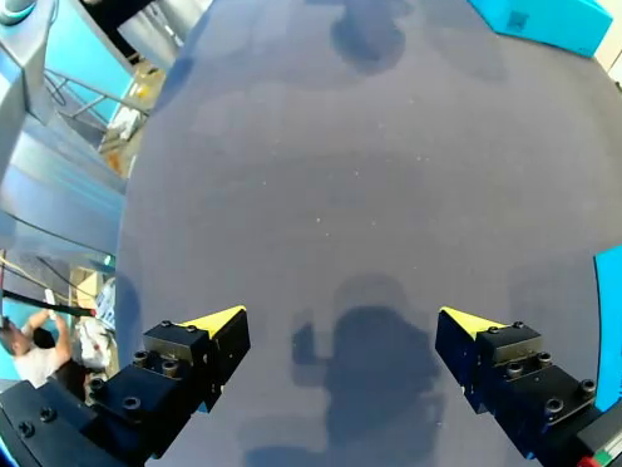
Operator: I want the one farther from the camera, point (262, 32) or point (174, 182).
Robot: point (262, 32)
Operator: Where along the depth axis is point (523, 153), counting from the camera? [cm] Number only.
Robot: 22.9
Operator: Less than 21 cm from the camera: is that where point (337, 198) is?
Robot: no
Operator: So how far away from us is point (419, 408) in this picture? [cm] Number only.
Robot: 19.7
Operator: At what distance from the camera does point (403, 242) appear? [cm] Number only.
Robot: 24.1
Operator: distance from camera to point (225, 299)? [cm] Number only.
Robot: 26.7
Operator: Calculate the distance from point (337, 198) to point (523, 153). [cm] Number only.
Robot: 23.5
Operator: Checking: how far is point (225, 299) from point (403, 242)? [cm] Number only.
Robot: 19.2
